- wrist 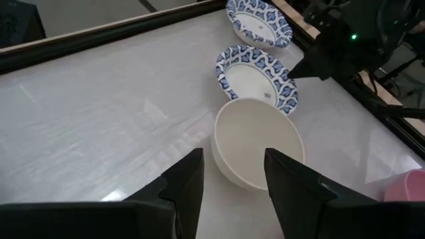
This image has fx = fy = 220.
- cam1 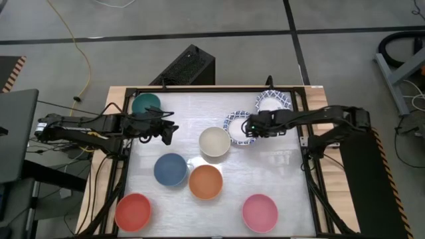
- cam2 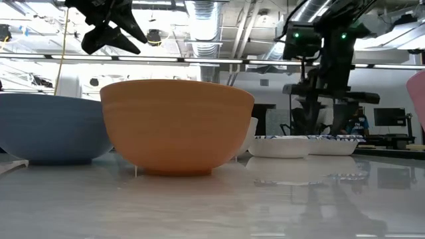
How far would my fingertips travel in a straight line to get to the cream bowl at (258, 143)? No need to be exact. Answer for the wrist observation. 0.32 metres
